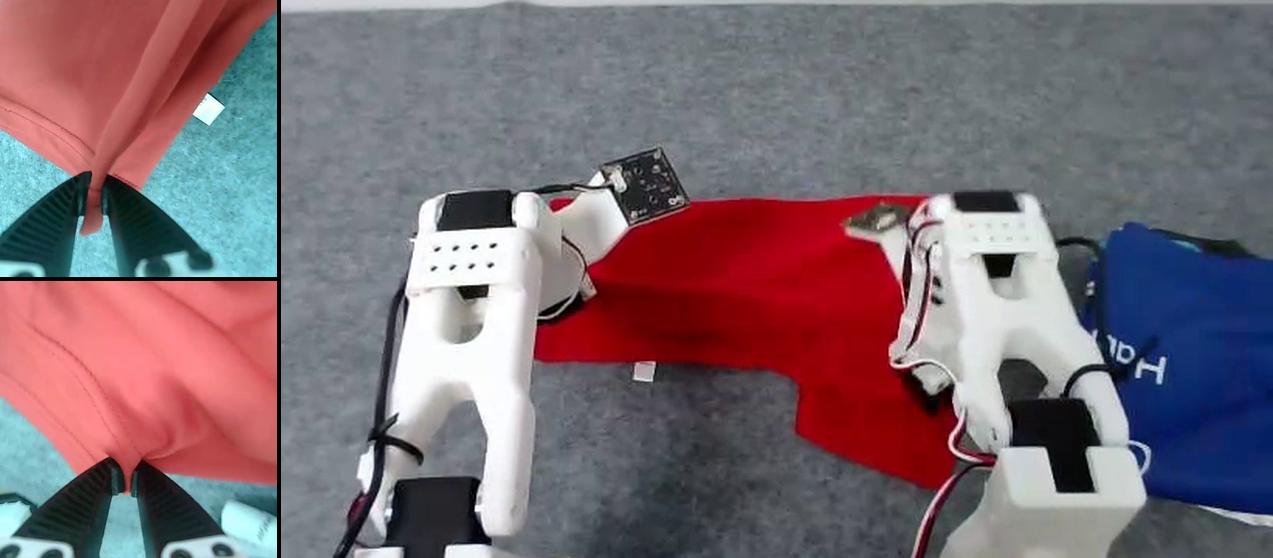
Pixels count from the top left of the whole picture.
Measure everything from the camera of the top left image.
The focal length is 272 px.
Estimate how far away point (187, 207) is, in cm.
18.3
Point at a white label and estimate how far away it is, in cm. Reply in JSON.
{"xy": [209, 109], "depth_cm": 16.2}
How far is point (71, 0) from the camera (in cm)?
14.7
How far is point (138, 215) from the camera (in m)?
0.099
